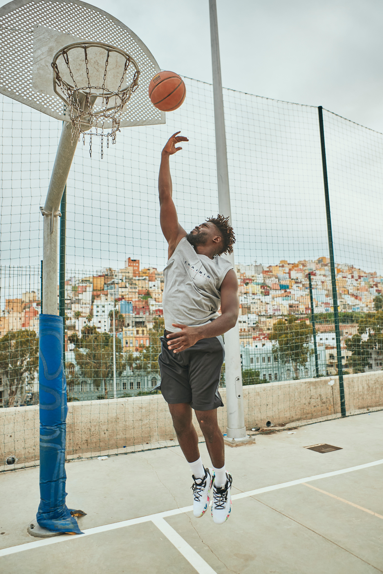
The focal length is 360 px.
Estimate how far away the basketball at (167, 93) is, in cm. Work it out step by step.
Opposite edges: (167, 70), (167, 111)
Actual span ≈ 29.6 cm
Span in pixels = 111 - 70 = 41 px
Depth = focal length × actual span / span in pixels = 360 × 29.6 / 41 = 259.9 cm
